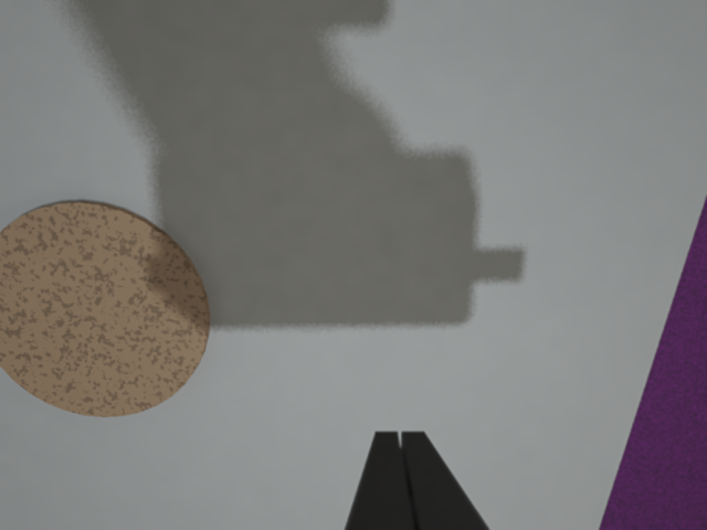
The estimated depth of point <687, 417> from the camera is 44.5 in.
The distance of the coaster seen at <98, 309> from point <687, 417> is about 54.0 in.
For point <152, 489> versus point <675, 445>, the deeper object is point <675, 445>.
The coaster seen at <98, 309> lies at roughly 7.3 in from the camera.
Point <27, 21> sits 6.4 in from the camera.
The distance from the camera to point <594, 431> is 8.3 in.
